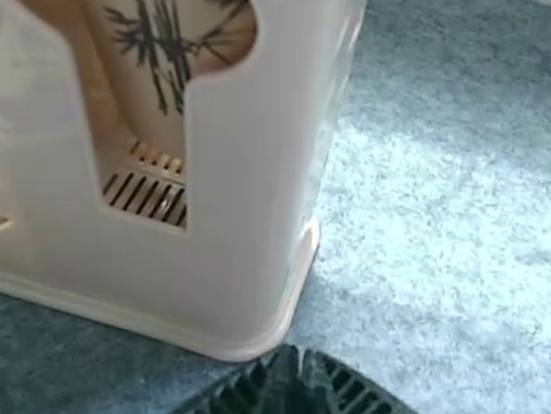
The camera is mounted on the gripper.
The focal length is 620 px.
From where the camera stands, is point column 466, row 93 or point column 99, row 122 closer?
point column 99, row 122
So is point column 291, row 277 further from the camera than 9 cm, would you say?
yes
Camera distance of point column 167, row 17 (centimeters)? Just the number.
11.5
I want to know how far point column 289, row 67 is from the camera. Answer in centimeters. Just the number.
11.2
